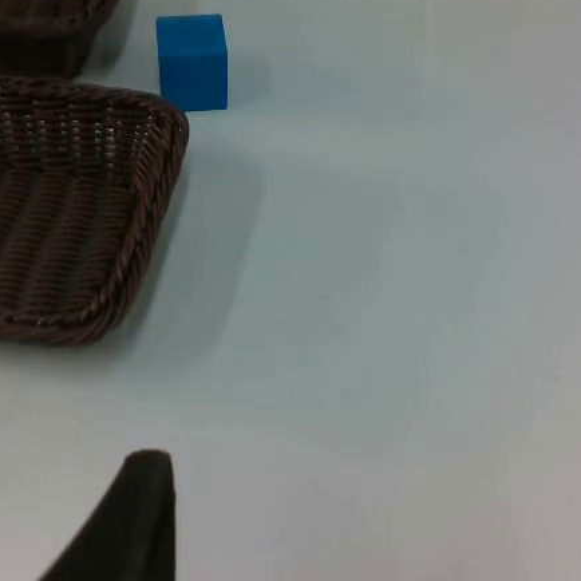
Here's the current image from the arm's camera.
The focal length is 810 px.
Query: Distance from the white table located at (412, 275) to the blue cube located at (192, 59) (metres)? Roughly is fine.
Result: 0.22
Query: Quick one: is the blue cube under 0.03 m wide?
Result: No.
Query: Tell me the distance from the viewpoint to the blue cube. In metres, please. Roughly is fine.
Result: 0.57
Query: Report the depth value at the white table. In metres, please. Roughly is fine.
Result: 0.50
